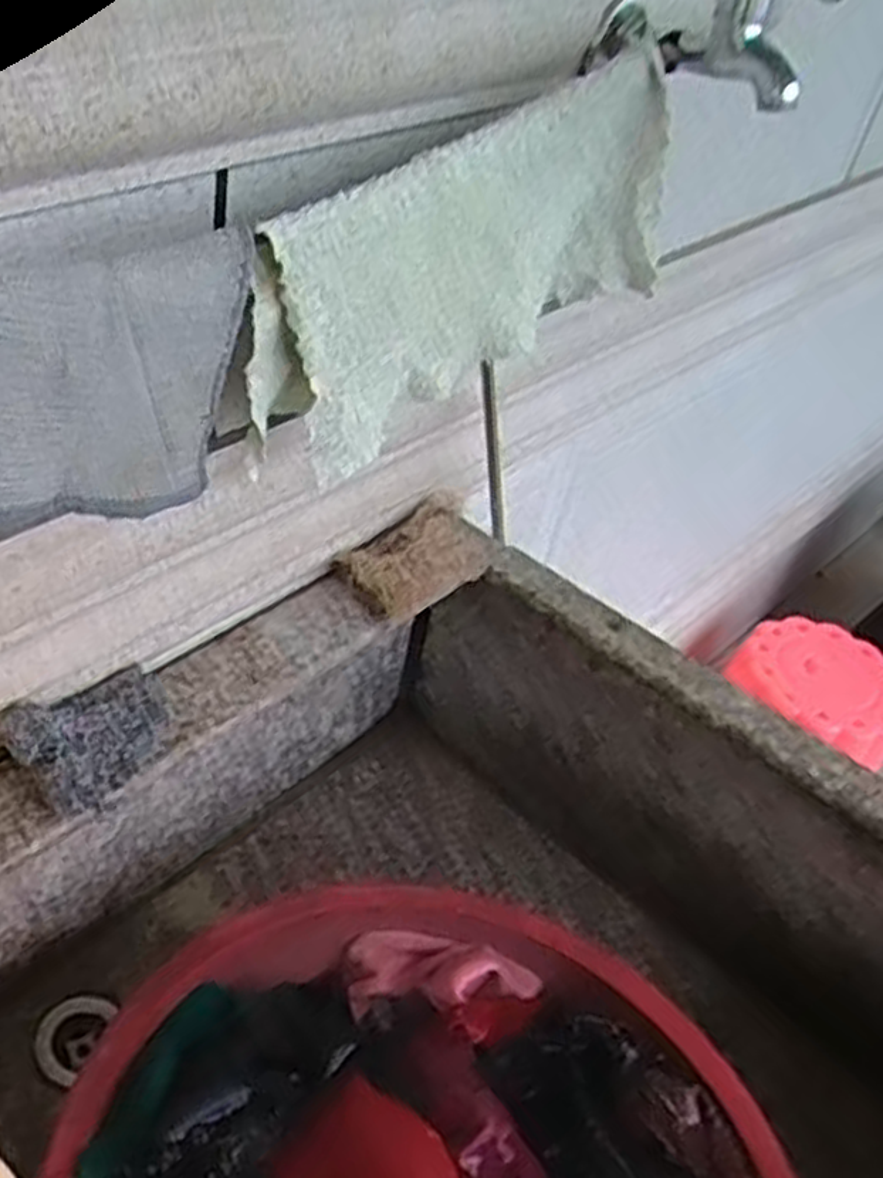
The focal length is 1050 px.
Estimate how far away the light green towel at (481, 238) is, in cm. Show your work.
Edge pixels: (246, 378), (663, 180)
True size ~ 23.7 cm
Size in pixels = sqrt((663 - 246)**2 + (378 - 180)**2) = 462 px
Distance = focal length * true size / size in pixels = 1050 * 23.7 / 462 = 53.9 cm
